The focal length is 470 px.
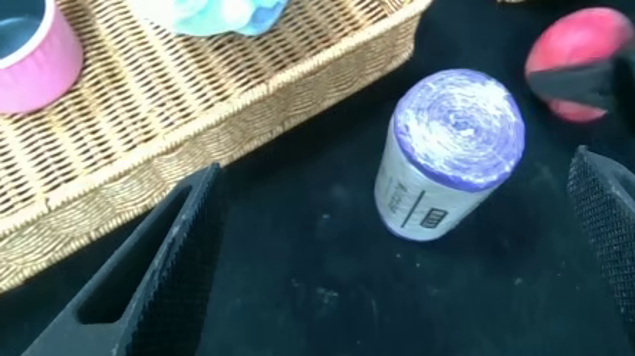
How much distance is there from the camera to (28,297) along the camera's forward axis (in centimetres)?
30.0

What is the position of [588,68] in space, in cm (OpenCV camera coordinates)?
(16.1, -6.6, 26.3)

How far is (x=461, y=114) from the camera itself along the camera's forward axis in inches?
8.65

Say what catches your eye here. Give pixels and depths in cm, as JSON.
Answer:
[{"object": "roll", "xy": [453, 154], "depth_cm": 21.3}, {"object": "peach", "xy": [583, 38], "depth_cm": 27.9}]

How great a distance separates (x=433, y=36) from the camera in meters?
0.372

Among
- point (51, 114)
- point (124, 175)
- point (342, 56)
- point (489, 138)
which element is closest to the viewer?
point (489, 138)

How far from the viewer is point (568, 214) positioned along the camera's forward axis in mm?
321

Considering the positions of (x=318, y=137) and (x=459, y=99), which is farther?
(x=318, y=137)

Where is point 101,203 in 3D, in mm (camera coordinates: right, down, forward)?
(-126, 15, 283)

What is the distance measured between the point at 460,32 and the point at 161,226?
1.120 ft

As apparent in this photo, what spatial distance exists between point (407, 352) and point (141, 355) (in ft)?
0.802

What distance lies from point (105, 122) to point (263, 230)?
0.439 ft

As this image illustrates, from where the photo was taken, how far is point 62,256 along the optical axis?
306mm

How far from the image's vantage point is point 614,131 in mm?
345

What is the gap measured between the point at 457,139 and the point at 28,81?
0.861 feet

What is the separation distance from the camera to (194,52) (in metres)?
0.355

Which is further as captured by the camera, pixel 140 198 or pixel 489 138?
pixel 140 198

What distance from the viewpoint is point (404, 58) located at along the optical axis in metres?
0.356
